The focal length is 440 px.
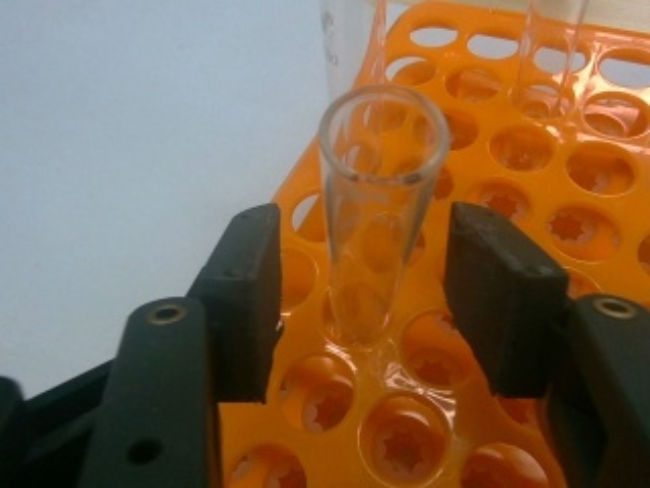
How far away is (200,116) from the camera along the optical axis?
230 millimetres

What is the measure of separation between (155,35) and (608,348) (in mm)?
296

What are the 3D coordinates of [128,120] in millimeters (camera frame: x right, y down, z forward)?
(-104, -66, 236)

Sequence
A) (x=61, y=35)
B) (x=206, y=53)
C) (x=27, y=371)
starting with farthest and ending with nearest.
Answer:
(x=61, y=35) > (x=206, y=53) > (x=27, y=371)

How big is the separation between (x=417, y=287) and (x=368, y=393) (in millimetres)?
29

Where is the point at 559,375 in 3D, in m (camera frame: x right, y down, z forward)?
(0.038, 0.021, 0.070)

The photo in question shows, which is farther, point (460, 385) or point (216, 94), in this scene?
point (216, 94)

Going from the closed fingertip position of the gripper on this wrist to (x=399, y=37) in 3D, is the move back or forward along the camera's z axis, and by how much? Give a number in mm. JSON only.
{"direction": "forward", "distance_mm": 55}

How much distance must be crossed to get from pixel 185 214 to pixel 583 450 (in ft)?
0.571

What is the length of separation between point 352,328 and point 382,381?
0.014 m

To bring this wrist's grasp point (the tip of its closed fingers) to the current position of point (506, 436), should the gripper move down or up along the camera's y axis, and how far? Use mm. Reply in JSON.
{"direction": "down", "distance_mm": 33}

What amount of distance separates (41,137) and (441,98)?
0.701 ft

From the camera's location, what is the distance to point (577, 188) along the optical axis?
122 millimetres

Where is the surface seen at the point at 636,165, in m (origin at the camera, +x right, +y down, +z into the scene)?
(0.088, -0.022, 0.122)

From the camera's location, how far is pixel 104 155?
225 mm

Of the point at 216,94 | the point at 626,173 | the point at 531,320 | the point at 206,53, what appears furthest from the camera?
the point at 206,53

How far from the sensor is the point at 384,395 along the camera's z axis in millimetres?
101

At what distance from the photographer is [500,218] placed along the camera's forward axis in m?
0.089

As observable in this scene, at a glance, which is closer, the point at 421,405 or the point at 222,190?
the point at 421,405

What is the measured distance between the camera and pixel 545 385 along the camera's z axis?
0.075 m

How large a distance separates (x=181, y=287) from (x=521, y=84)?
0.146 m

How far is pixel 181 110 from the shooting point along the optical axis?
0.770 ft

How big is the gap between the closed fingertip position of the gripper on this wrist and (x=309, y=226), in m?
0.026

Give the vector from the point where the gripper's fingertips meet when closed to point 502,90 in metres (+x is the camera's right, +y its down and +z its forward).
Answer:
(0.048, -0.060, 0.033)

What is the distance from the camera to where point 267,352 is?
82 millimetres

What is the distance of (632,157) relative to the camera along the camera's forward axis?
0.407 ft

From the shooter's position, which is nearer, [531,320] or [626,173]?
[531,320]
